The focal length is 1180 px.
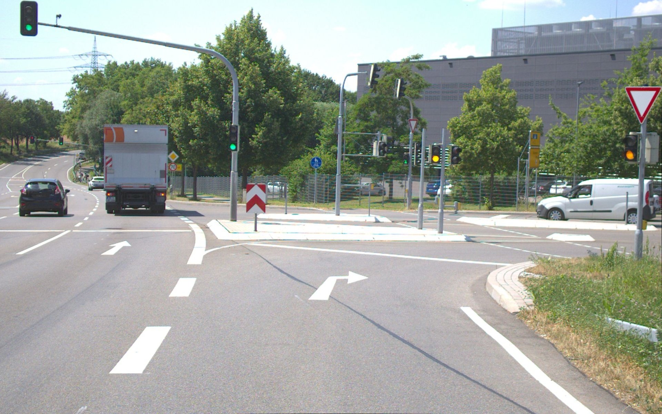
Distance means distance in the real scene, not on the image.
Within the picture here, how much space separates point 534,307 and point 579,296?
107 cm

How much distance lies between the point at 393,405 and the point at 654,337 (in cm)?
258

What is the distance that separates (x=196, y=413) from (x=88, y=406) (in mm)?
779

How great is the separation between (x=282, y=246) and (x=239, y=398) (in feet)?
60.8

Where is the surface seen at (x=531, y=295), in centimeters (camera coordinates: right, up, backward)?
(249, -113, -1450)

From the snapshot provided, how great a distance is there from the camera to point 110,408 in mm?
7767

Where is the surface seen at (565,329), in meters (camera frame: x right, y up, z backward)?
(2.36, -1.25, -11.76)

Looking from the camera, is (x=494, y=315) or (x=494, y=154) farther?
(x=494, y=154)

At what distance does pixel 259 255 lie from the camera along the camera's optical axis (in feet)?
77.8

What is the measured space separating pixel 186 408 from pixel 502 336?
4417 mm

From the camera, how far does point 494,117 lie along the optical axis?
61.2 metres

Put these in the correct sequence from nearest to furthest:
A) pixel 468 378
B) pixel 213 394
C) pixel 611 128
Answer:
pixel 213 394 < pixel 468 378 < pixel 611 128

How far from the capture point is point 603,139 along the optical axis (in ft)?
217

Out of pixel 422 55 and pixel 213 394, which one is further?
pixel 422 55

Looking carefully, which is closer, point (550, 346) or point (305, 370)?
point (305, 370)

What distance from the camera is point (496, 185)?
73.2 m

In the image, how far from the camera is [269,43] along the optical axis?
2784 inches

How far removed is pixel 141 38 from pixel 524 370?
94.6 ft

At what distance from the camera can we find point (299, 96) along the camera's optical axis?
7257 centimetres

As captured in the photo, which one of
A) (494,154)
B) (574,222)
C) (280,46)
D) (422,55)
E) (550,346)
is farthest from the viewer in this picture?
(422,55)

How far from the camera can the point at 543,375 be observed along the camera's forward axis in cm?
940

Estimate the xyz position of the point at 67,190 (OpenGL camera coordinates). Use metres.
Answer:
(-9.92, 0.44, -44.84)

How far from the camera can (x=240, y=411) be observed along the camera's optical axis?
25.5ft
